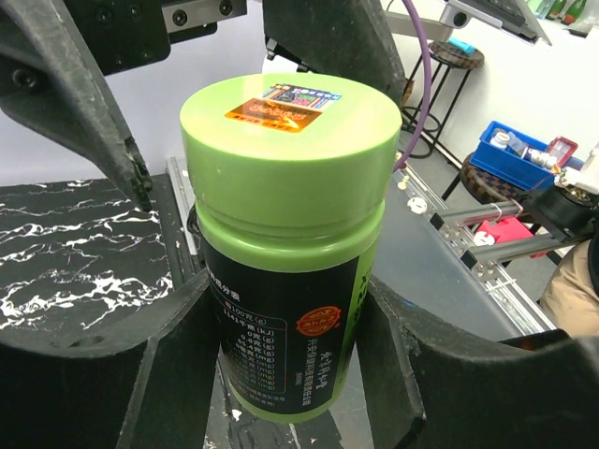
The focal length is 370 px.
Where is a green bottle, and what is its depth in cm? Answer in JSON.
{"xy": [290, 152], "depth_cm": 6.5}
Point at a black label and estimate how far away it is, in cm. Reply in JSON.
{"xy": [282, 320], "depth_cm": 9.2}
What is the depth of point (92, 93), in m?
0.076
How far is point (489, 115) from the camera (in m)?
2.295
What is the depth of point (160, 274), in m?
0.560
